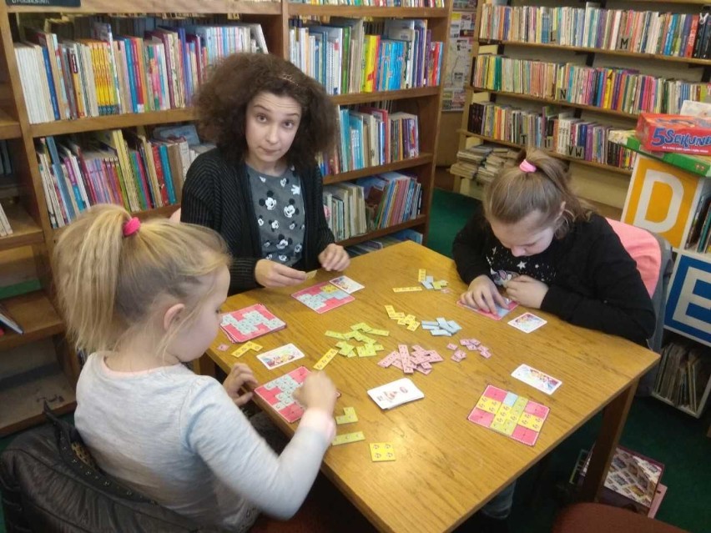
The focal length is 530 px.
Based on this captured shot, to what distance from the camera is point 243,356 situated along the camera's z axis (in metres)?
1.34

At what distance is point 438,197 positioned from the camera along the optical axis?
534 cm

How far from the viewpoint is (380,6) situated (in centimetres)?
286

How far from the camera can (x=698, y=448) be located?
7.58ft

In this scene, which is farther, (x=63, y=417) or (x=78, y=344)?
(x=63, y=417)

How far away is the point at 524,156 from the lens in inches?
63.8

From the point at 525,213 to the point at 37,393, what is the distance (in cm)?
224

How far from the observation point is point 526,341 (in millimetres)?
1459

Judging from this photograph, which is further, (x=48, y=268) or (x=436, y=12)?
(x=436, y=12)

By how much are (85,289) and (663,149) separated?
217cm

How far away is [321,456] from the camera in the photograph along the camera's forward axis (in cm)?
101

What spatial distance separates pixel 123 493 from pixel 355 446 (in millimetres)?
462

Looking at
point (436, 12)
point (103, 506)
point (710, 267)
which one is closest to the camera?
point (103, 506)

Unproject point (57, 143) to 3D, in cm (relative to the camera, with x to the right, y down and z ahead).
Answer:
(-125, -51, 224)

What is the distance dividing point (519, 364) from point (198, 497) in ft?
2.67

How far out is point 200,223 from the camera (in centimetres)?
181

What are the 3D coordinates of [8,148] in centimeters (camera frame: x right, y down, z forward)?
(-142, -48, 218)

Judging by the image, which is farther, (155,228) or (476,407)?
(476,407)

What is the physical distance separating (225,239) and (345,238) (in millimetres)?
1522

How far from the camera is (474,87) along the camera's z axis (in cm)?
484

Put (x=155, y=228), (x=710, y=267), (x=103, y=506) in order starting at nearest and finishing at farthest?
(x=103, y=506) → (x=155, y=228) → (x=710, y=267)

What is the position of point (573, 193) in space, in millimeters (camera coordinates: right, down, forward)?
(651, -217, 1594)

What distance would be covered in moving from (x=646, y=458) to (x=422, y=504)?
147cm
